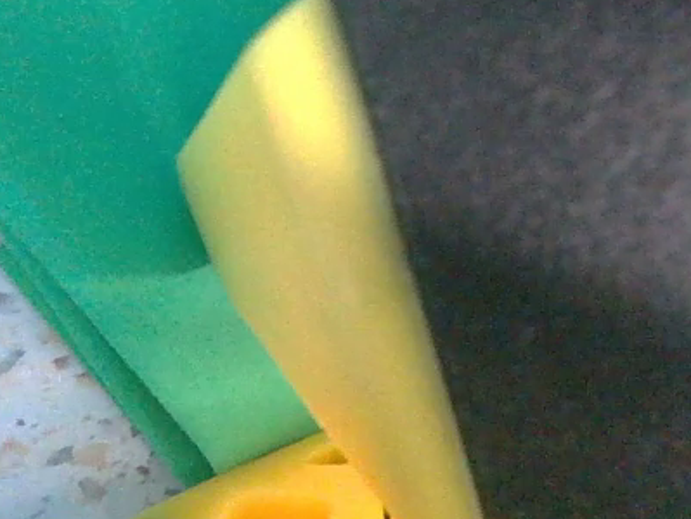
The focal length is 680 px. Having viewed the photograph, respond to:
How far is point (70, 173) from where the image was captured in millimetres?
64

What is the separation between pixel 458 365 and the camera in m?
0.033

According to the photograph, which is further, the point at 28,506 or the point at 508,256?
the point at 28,506

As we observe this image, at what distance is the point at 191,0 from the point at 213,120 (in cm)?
2.9

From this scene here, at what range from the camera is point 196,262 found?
72 mm

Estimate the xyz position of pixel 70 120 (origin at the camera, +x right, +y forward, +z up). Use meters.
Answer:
(-0.026, 0.063, 0.013)

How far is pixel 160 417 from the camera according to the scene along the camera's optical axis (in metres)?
0.077

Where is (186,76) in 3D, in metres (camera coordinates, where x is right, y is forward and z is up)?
(-0.016, 0.068, 0.019)

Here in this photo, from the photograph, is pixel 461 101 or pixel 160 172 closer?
pixel 461 101

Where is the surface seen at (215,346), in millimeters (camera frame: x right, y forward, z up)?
(-14, 76, -9)

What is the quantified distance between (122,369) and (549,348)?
0.178 ft

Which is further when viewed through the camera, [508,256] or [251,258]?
[251,258]

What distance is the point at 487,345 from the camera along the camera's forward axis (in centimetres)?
3.2

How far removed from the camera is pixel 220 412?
78 mm

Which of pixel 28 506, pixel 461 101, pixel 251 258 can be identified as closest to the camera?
pixel 461 101

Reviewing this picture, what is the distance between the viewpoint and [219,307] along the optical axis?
75 mm

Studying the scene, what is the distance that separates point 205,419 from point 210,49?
0.041m

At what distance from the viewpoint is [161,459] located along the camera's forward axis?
3.14 inches

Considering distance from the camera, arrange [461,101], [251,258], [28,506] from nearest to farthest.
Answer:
[461,101] → [251,258] → [28,506]

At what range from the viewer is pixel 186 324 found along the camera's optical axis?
74mm

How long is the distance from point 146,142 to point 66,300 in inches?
0.69

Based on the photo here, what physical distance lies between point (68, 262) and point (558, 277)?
52 millimetres
